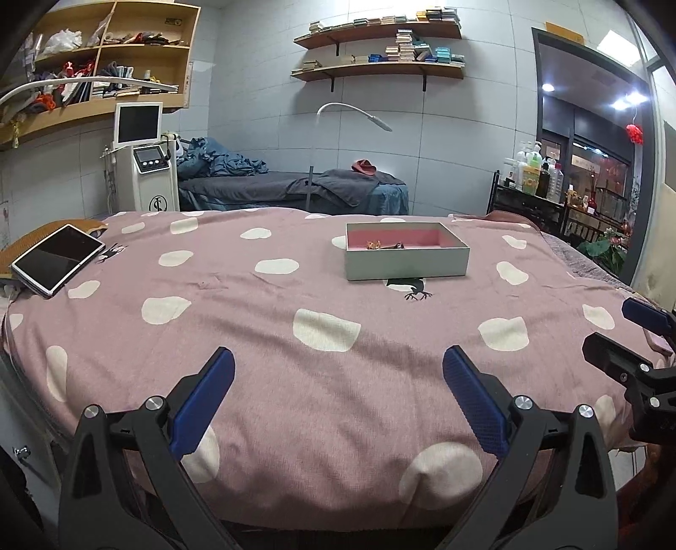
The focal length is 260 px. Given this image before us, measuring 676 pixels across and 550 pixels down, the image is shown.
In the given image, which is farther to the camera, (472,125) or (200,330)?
(472,125)

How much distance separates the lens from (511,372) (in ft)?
0.622

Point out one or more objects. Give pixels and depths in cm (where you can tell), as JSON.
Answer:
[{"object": "dark-screened white tablet", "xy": [57, 259]}, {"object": "pink white-spotted cotton bedspread", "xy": [262, 339], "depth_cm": 24.3}]

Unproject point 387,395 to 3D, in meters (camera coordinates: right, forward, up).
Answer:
(0.040, 0.191, -0.099)

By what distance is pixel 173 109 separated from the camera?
4.304ft

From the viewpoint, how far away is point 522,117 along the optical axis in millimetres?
1030

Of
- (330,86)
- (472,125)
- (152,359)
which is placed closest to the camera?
(152,359)

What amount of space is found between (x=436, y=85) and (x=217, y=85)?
2.342m

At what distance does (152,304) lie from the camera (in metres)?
0.273

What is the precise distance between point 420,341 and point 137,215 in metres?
0.920

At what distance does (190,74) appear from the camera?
188.3 cm

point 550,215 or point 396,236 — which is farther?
point 550,215

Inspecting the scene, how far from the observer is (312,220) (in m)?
0.653

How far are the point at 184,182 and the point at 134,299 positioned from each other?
179.2 centimetres

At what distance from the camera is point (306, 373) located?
8.38 inches

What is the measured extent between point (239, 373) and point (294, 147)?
2.064 m

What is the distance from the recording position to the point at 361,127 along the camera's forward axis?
1.599m

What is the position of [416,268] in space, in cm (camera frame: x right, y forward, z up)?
(12.3, 39.1, 0.7)
